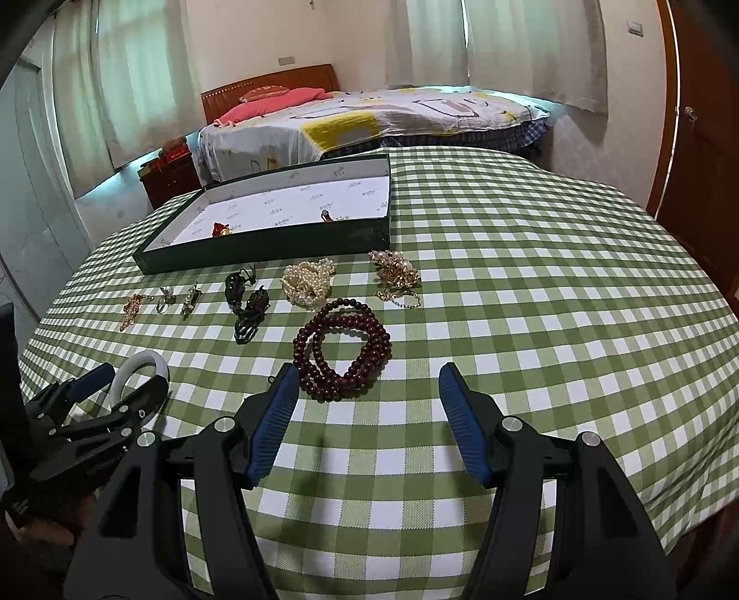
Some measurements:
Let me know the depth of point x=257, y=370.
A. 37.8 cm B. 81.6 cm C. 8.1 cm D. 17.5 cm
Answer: D
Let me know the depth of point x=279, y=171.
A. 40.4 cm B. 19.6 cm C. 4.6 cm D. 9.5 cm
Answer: A
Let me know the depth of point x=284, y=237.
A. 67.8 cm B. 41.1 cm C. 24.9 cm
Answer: C
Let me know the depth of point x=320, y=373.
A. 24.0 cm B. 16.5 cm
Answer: B
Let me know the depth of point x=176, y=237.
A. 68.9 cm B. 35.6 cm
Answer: B
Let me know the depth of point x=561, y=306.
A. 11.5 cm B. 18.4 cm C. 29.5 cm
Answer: B
